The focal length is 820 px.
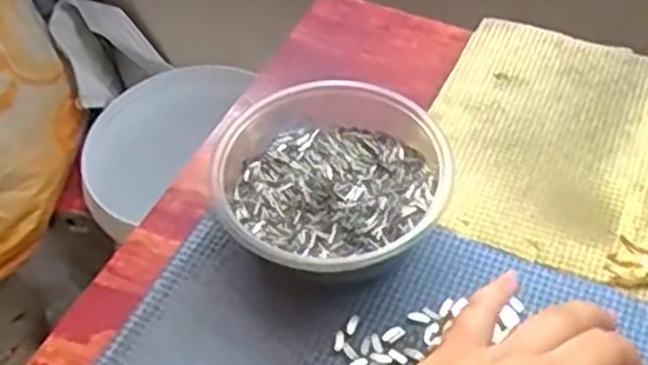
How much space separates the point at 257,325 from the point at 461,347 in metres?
0.12

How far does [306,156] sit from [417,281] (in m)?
0.09

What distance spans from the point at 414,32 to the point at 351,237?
21.2 cm

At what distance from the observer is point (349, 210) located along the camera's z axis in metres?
0.40

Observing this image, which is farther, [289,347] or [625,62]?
[625,62]

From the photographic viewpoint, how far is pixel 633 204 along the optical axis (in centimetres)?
42.9

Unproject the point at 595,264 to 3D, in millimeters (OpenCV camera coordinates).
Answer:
(135, 41, 408)

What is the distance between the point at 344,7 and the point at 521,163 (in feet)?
0.60

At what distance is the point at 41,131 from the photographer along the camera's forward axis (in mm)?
1032

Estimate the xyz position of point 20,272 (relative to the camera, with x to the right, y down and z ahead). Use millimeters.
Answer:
(-388, 115, 1060)

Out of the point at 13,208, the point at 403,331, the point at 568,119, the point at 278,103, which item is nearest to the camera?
the point at 403,331

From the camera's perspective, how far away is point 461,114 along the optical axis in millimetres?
478

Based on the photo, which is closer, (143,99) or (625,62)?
(625,62)

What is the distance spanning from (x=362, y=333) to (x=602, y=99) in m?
0.21

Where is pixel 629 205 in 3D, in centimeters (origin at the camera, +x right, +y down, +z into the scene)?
(16.0, 1.2, 42.8)

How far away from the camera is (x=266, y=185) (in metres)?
0.42

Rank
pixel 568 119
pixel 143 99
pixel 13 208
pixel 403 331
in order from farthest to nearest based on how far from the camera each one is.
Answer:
pixel 143 99 → pixel 13 208 → pixel 568 119 → pixel 403 331

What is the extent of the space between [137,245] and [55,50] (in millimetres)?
615

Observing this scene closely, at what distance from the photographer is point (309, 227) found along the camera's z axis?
0.40m

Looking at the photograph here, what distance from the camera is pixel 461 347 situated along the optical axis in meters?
0.32

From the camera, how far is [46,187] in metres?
1.03

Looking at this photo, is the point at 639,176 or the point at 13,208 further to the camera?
the point at 13,208

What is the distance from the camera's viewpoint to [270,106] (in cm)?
42.8
